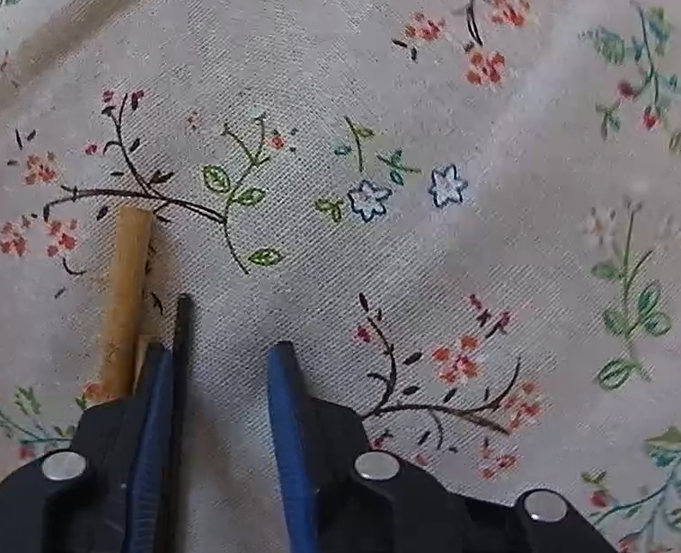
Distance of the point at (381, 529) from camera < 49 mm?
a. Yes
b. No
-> b. No
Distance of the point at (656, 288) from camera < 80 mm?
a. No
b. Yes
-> a. No
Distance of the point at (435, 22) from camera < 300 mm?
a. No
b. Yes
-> b. Yes
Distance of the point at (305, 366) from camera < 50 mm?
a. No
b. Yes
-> a. No
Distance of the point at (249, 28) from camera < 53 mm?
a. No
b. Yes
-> a. No
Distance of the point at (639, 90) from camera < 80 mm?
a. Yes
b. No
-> b. No
